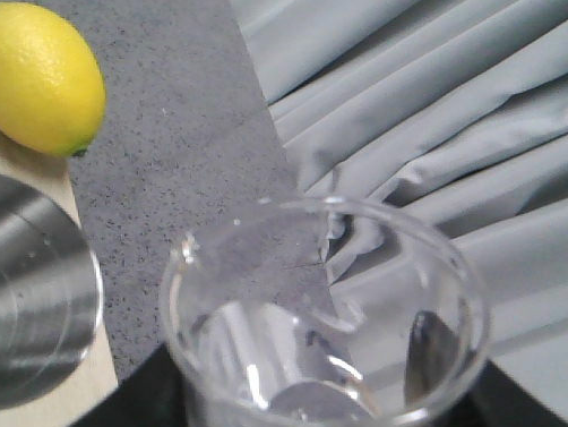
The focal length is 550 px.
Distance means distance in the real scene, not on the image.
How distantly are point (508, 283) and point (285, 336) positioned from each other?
0.458 metres

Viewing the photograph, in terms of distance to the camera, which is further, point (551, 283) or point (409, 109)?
point (409, 109)

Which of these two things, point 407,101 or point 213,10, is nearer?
point 407,101

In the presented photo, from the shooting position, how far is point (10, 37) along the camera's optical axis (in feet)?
0.936

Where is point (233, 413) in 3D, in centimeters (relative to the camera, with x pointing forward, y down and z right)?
(7.6, 2.7, -0.7)

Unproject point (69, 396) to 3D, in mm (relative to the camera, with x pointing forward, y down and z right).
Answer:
(295, 94, -109)

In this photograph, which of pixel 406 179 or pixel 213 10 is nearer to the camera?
pixel 406 179

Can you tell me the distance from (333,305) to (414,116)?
1.513ft

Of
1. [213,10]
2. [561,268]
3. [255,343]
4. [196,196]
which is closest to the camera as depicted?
[255,343]

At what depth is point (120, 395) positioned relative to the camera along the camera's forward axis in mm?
85

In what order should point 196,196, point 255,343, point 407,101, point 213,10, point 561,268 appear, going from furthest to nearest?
point 213,10, point 407,101, point 561,268, point 196,196, point 255,343

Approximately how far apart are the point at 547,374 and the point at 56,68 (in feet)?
1.643

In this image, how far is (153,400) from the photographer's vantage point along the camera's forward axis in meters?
0.083

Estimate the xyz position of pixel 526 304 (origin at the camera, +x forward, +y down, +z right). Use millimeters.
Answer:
(541, 90, 241)

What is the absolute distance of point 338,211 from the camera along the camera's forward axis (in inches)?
3.97

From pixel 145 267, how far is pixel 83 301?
27.6 cm

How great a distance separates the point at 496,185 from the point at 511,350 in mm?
174

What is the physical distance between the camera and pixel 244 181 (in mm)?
556

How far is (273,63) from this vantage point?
26.33 inches

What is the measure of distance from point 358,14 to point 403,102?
0.116 m

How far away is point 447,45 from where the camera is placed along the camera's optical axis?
1.764 ft

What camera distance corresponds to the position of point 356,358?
136 millimetres

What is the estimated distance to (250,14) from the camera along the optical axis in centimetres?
69.2
